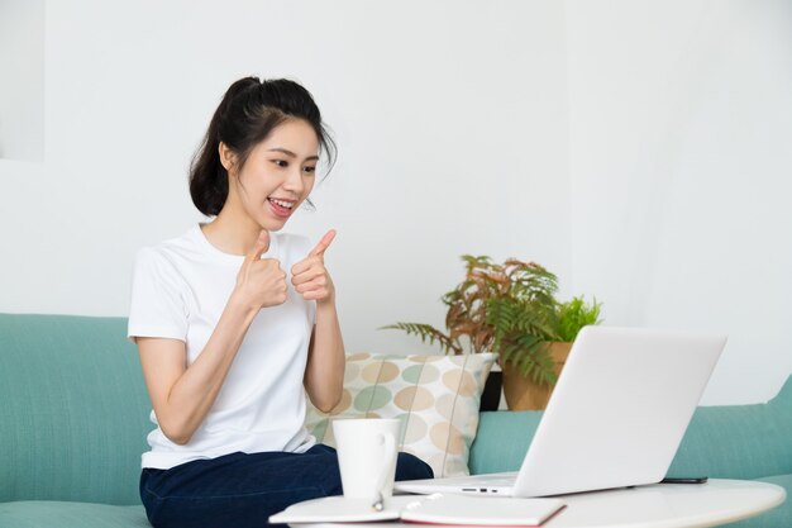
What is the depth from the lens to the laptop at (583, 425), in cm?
114.9
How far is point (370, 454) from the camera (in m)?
1.066
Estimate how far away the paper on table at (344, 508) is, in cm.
95.6
